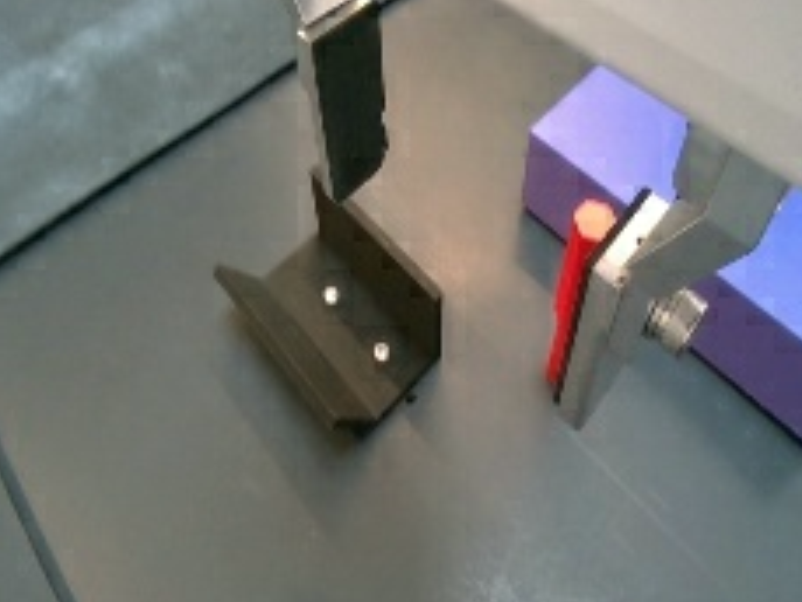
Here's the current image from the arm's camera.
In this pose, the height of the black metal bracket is 4.6 cm.
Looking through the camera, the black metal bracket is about 36.3 cm away.
